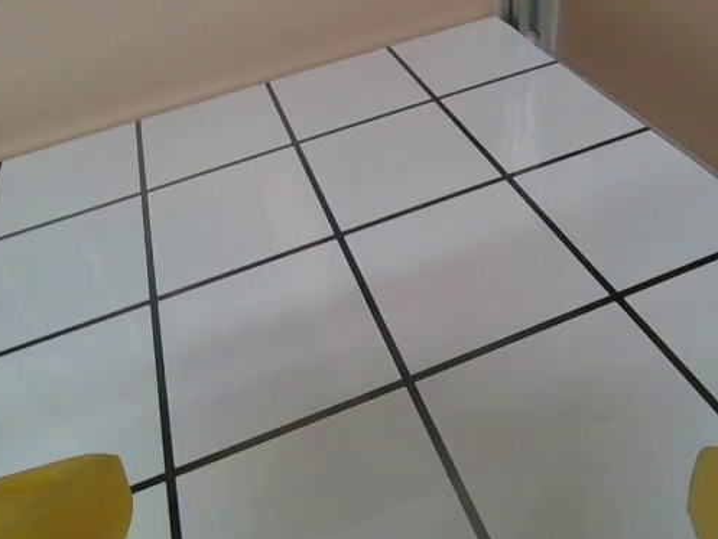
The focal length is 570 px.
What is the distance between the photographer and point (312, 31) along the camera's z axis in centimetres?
46.4

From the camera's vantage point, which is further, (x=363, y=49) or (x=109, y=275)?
(x=363, y=49)

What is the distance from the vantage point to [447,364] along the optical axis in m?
0.236

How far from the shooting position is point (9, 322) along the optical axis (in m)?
0.302

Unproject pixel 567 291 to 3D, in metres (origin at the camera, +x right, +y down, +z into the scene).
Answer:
(0.094, 0.010, 0.252)

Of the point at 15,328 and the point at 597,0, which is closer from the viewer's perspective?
the point at 15,328

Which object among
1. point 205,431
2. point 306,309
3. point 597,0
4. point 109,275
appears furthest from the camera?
point 597,0

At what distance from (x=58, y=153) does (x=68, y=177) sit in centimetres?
3.7

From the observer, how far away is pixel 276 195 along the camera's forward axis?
0.339 m

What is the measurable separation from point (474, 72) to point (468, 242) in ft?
0.574

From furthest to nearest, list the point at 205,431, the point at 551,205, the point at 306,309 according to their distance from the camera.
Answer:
the point at 551,205
the point at 306,309
the point at 205,431

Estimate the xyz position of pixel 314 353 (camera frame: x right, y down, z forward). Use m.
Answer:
(-0.019, 0.037, 0.253)

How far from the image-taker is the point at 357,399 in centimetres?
23.2

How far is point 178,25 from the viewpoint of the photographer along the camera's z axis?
435mm

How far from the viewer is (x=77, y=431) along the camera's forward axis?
0.246 metres

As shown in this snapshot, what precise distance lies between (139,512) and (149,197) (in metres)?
0.203

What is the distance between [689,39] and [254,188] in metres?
0.282

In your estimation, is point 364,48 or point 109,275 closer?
point 109,275

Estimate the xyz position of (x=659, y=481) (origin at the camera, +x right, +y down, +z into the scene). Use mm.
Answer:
(103, 73, 187)

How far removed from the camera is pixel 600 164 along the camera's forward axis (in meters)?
0.309

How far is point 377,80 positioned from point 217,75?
0.441ft

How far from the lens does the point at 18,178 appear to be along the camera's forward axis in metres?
0.403

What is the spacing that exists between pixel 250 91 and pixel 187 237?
16.1 cm
